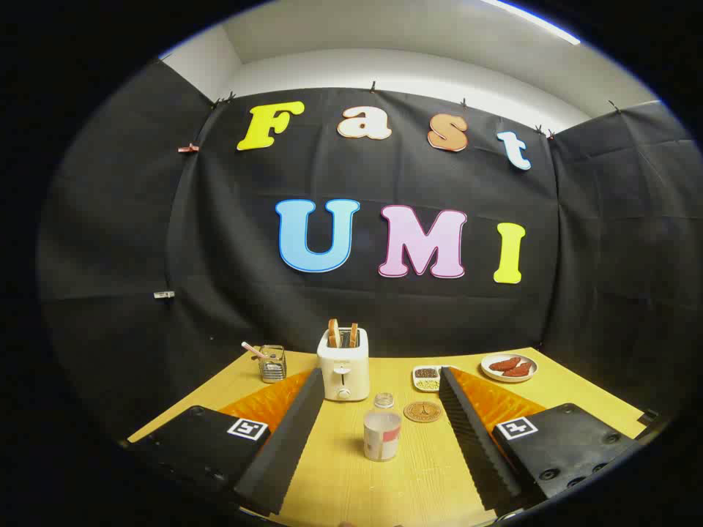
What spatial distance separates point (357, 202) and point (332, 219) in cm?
12.2

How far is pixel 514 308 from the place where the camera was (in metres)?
0.90

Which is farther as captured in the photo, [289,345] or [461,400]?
[289,345]

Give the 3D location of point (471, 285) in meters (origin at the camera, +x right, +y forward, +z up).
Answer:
(0.484, 0.879, -0.102)

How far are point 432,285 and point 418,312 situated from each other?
0.437 ft

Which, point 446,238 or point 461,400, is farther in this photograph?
point 446,238

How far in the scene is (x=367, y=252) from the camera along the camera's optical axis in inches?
34.06

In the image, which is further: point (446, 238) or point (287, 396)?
point (446, 238)

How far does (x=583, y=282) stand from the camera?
30.52 inches

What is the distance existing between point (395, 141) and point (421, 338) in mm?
947

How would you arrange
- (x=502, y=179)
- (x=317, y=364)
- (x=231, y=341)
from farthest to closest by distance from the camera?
(x=502, y=179) > (x=231, y=341) > (x=317, y=364)

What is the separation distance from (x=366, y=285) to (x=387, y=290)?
0.257ft

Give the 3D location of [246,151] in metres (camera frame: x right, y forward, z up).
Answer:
(-0.479, 0.870, 0.560)

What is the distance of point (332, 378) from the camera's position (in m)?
0.48

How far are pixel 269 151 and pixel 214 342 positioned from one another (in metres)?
0.92

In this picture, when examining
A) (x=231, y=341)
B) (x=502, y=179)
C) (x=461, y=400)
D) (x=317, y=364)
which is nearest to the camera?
(x=461, y=400)

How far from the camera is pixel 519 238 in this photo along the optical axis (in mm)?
904

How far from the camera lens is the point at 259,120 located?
0.88 m

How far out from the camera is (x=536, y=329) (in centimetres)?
91.1

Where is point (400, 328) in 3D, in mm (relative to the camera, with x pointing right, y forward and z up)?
(179, 860, -280)

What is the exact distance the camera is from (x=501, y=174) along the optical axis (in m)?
0.92

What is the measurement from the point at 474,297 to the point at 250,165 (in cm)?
112.9

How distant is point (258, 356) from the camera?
0.56 meters
